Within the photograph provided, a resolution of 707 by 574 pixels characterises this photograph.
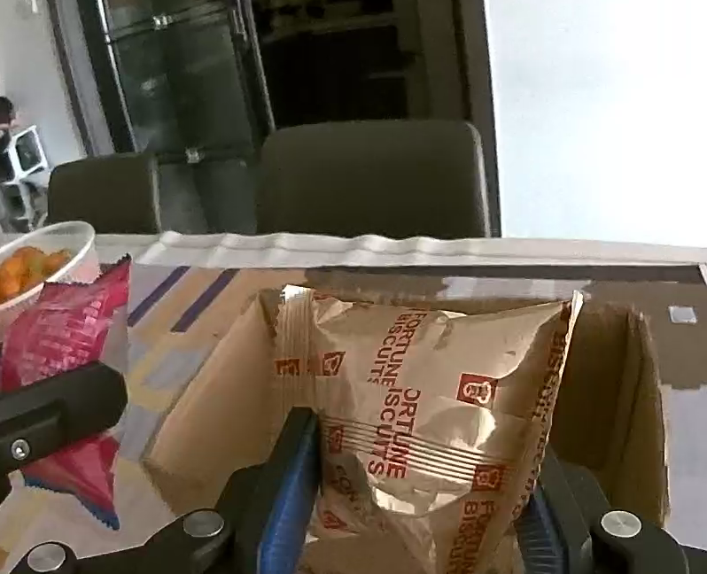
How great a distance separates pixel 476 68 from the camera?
1.243 metres

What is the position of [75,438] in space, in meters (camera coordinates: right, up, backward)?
(-0.071, -0.038, -0.122)

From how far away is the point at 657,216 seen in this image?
4.159ft

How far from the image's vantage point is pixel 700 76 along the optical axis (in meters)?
1.030

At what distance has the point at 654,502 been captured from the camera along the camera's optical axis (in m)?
0.179

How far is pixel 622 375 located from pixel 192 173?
1.891 m

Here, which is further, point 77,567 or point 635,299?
point 635,299

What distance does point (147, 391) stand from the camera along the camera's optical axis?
520 mm

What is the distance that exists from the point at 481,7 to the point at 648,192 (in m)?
0.634

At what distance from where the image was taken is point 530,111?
1.250 m

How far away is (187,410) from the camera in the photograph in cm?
27.2

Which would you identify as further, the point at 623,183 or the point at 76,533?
the point at 623,183

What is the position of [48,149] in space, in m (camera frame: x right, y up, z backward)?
(-1.299, 0.562, -1.994)

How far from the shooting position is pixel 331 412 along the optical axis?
0.106 m

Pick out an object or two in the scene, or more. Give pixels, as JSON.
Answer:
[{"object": "open brown cardboard box", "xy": [647, 417]}]

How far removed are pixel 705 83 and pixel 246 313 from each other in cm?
124.3

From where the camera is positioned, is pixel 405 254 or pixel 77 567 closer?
pixel 77 567

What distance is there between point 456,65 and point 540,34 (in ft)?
0.996
